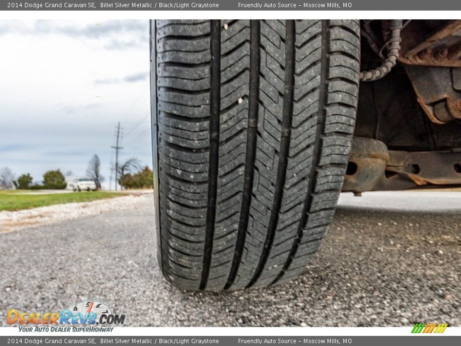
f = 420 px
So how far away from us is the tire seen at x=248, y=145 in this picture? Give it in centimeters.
I'd say 48.0 centimeters.

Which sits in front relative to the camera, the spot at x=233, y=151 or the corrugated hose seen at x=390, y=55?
The nearer one is the spot at x=233, y=151.

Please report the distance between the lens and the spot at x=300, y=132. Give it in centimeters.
The spot at x=300, y=132 sits about 48.6 centimeters away.

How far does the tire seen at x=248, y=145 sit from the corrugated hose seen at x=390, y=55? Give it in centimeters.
They're about 28.4 centimeters apart.

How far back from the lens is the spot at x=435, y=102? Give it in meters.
Somewhere near 0.739 meters.

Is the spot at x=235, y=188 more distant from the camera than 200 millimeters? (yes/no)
yes

